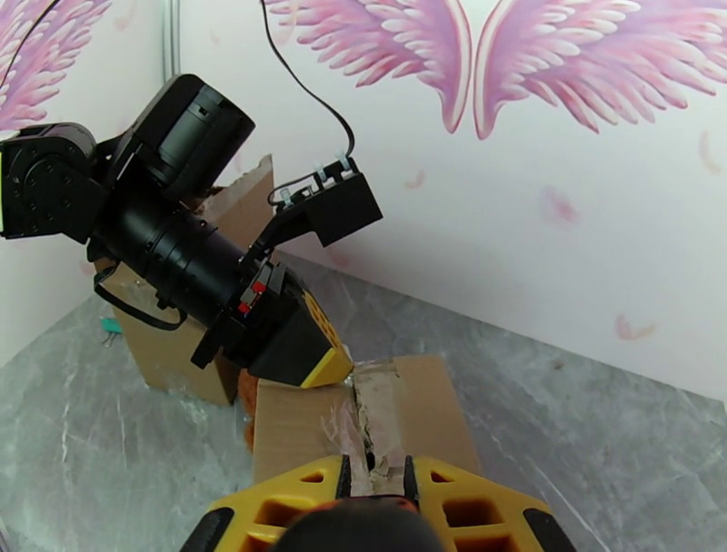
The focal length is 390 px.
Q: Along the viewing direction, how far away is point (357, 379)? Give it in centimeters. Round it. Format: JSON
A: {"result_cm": 25}
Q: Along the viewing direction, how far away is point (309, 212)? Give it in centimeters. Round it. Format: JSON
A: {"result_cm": 22}
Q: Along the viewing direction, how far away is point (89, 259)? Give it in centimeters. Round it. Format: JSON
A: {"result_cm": 20}
